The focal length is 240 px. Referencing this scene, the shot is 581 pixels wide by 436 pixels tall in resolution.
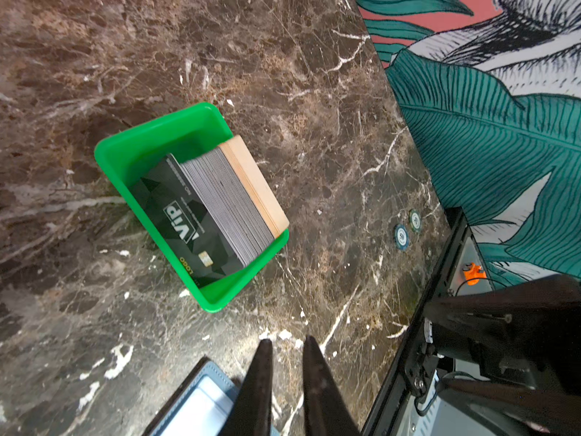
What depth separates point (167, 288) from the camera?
197 mm

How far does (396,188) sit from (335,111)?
169 mm

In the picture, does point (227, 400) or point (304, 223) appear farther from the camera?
point (304, 223)

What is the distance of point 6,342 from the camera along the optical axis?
142 millimetres

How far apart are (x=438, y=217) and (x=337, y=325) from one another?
0.349m

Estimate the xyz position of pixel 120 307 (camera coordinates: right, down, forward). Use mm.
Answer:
(-124, 61, 177)

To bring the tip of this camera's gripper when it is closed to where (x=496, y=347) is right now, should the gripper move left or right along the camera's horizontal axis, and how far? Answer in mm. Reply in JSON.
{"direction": "right", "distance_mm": 149}

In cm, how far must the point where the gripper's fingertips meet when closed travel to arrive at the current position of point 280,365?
17.7

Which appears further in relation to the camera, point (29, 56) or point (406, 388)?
point (406, 388)

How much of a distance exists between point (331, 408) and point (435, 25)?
604mm

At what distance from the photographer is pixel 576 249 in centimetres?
49.4

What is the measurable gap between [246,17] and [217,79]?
9.7 cm

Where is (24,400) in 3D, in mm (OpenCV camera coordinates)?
(-157, 101, 144)

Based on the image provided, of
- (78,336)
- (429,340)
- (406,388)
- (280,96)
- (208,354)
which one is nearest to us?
(78,336)

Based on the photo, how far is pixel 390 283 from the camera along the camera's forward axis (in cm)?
37.8

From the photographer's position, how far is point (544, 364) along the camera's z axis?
0.532ft

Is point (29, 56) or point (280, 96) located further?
point (280, 96)

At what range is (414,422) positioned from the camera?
13.93 inches

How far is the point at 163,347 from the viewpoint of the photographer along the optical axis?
0.624 ft

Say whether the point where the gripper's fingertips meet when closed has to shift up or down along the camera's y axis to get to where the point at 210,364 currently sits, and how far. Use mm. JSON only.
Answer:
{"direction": "down", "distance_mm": 64}

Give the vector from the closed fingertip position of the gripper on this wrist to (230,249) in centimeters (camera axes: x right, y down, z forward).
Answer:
(-4.2, -2.6, 8.8)

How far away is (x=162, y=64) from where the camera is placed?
21.8 cm

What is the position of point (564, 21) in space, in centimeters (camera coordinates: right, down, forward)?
(40.5, -27.1, 36.1)

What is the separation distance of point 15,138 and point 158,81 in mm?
108

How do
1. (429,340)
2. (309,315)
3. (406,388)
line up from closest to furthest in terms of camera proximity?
(309,315) → (406,388) → (429,340)

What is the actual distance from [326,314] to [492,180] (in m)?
0.480

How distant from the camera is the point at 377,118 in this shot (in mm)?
425
